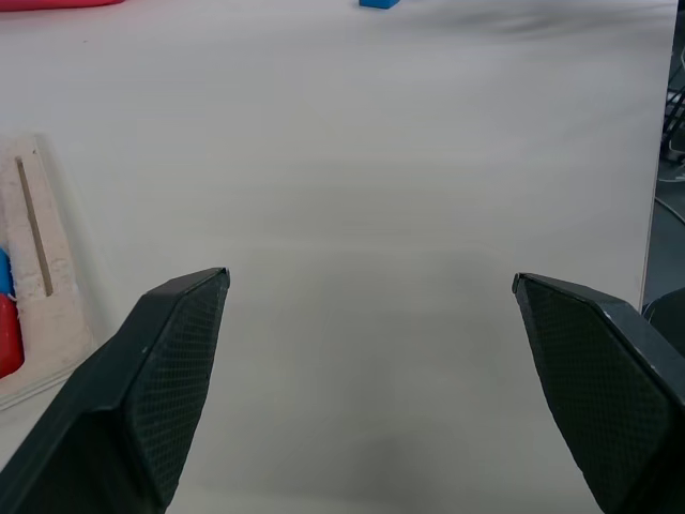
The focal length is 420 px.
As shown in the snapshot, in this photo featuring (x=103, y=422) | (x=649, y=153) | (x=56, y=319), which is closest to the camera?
(x=103, y=422)

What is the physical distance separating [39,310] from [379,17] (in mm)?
331

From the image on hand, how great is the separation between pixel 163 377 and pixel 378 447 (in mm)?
56

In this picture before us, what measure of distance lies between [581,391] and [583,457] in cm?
1.1

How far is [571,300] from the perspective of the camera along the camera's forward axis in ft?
0.256

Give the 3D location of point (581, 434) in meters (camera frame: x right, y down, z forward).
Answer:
(0.042, 0.030, 0.071)

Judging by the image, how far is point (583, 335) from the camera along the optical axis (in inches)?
2.86

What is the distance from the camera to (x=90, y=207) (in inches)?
7.43

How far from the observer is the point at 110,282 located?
0.157m

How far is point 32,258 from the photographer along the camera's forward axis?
176mm

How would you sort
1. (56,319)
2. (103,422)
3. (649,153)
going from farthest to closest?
(649,153), (56,319), (103,422)

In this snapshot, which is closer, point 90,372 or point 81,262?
point 90,372

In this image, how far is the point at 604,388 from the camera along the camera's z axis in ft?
0.218

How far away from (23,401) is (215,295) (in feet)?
0.311

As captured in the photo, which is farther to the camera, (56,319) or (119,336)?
(56,319)

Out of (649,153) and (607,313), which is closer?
(607,313)

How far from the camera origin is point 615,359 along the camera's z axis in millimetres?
64

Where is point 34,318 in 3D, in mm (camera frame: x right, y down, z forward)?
(-113, 21, 154)

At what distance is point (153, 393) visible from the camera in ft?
0.203

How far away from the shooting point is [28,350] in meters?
0.144

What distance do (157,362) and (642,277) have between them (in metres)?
0.164

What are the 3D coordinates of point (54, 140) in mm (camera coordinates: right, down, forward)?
(-160, -68, 231)
